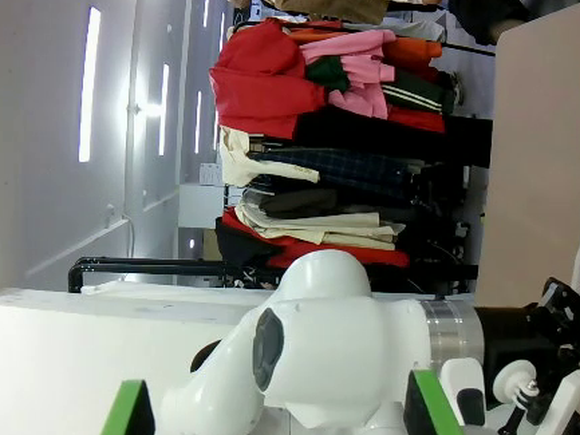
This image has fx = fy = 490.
Measured from the camera, the closer of the spot at (328, 261) and the spot at (281, 249) is the spot at (328, 261).
Of the two, the spot at (170, 213) and the spot at (363, 76), the one nearest the camera is the spot at (363, 76).
The spot at (462, 336) appears at a camera distance of 0.35 metres.
The vector from the spot at (406, 174) to the spot at (328, 261) has a length of 1.54 metres.
The spot at (406, 174) lies at roughly 1.92 metres from the camera.
